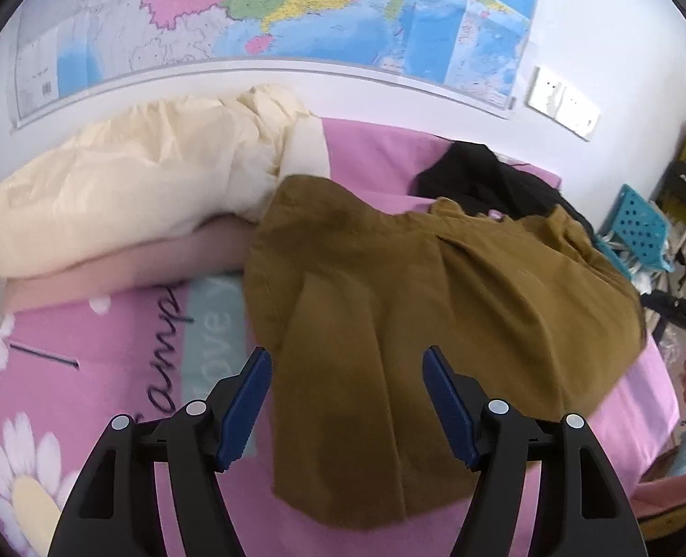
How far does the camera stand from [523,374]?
13.4 centimetres

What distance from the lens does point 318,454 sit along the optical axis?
11.3 cm

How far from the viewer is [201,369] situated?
0.175m

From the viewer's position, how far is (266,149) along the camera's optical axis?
0.228m

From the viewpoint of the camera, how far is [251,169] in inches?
8.28

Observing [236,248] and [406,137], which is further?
[406,137]

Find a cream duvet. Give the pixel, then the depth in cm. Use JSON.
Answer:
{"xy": [131, 185], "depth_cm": 15.8}

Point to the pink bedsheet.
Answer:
[641, 396]

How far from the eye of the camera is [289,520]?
133 millimetres

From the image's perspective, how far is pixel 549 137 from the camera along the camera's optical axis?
427mm

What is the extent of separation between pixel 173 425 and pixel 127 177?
0.624ft

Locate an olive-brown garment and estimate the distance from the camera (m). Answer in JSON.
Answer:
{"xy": [416, 314], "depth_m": 0.177}

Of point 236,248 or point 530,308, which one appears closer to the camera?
point 530,308

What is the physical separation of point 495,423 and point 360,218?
0.617ft

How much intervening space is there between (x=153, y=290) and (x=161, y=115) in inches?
7.57

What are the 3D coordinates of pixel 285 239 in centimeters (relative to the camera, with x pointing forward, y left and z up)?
(20.5, 4.3, 2.8)

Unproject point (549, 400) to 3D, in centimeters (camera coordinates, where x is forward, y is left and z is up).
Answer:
(11.6, -11.5, -6.8)

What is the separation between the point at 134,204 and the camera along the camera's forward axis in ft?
0.530

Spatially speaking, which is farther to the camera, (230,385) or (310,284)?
(310,284)

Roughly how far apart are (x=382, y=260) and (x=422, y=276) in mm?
33
